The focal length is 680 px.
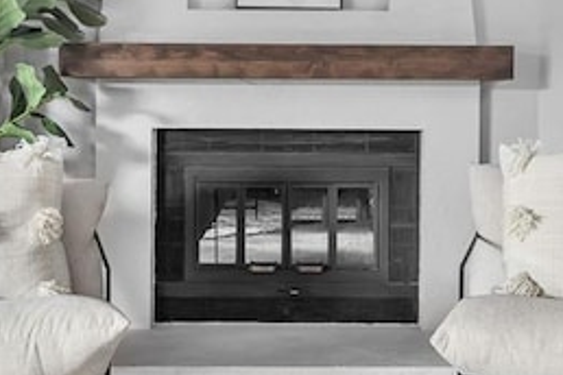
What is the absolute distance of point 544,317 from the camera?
1788mm

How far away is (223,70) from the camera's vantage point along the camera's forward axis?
8.80ft

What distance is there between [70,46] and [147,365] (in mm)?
1258

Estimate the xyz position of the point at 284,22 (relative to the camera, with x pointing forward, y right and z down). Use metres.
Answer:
(2.87, 0.02, -0.71)

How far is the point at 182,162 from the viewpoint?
299cm

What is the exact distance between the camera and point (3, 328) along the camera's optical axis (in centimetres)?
173

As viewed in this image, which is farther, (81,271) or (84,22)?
(84,22)

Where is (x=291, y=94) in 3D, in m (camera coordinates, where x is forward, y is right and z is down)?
(2.89, 0.04, -0.40)

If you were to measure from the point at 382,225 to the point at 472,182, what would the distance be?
2.33ft

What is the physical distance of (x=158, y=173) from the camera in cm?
298

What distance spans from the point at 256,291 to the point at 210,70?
981 mm

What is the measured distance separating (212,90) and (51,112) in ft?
2.44

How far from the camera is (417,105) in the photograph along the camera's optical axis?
2.87 meters

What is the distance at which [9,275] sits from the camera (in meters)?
2.08

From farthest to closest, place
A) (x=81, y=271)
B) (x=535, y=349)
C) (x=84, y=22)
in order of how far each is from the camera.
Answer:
1. (x=84, y=22)
2. (x=81, y=271)
3. (x=535, y=349)

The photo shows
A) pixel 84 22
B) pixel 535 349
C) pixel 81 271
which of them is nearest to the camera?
pixel 535 349

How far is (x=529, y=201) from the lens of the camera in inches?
84.0

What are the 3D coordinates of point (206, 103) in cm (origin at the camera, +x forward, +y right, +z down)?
(290, -32, -36)

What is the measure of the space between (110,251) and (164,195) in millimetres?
327

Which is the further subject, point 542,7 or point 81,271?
point 542,7

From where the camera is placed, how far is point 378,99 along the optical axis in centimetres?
287

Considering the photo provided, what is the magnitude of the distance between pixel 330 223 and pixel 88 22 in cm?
131

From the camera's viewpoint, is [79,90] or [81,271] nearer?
[81,271]
